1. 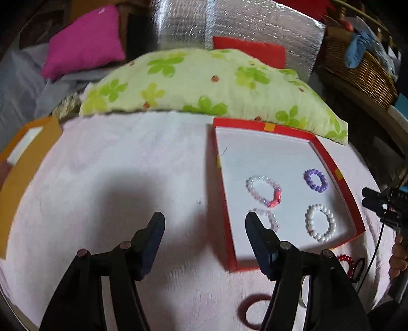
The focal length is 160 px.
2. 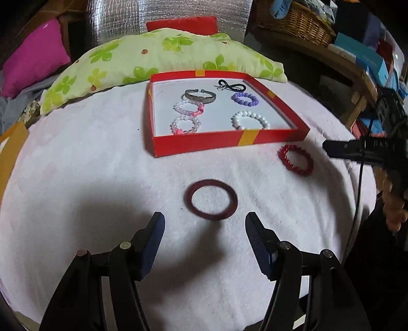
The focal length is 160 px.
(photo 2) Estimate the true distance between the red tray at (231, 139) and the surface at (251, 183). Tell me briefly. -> approx 0.063 meters
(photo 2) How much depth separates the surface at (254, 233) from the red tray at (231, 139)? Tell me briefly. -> Something like 0.106 meters.
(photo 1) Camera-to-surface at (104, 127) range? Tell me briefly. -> Roughly 0.294 meters.
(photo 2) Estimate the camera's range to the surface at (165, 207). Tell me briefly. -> Somewhere near 0.156 meters.
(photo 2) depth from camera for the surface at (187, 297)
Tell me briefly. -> Close to 0.109 meters.
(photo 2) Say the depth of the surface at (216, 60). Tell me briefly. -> Somewhere near 0.382 meters.
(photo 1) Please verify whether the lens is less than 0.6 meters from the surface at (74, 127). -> Yep
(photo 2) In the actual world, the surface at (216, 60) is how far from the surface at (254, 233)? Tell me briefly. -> Just about 0.482 meters.
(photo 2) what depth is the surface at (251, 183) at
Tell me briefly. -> 0.183 meters.
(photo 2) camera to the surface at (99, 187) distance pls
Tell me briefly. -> Roughly 0.158 meters.
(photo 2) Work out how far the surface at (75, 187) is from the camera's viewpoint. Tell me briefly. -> Around 0.152 meters.
